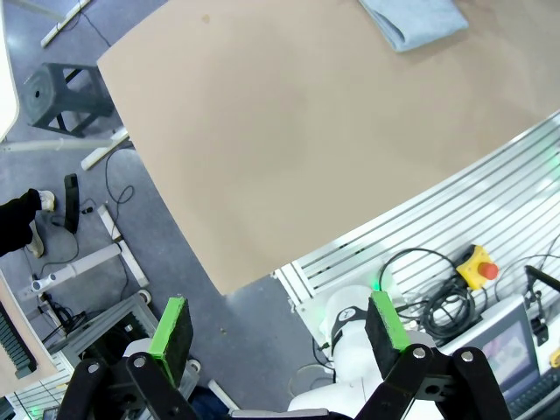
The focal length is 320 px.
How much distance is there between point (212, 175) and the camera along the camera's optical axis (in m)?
0.586

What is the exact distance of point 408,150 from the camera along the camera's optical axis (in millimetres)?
530

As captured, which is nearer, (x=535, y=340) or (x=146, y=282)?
(x=535, y=340)

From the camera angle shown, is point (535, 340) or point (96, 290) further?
point (96, 290)

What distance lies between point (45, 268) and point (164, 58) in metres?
1.996

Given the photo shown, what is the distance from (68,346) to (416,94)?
1393mm

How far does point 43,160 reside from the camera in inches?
64.99

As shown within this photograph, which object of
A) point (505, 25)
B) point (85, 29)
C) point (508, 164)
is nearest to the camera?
point (505, 25)

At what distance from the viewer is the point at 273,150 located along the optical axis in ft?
1.847

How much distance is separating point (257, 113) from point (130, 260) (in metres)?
1.388

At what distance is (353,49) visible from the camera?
0.510 m

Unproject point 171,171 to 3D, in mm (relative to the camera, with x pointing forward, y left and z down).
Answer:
(595, 212, -86)

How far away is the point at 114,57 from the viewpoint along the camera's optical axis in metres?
0.567

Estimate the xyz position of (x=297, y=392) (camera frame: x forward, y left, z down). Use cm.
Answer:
(168.0, -11.2, 104.3)

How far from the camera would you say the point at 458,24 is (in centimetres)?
46.5

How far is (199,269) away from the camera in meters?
1.615

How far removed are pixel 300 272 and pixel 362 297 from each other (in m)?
0.158

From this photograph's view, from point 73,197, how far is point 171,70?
147.3 cm

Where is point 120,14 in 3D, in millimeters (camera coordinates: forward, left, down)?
(1407, 917, -1165)

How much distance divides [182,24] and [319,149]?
377mm

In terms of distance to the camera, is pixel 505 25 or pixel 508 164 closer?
pixel 505 25

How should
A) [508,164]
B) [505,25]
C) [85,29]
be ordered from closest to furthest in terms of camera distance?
[505,25] < [508,164] < [85,29]

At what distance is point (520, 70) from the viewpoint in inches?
18.15
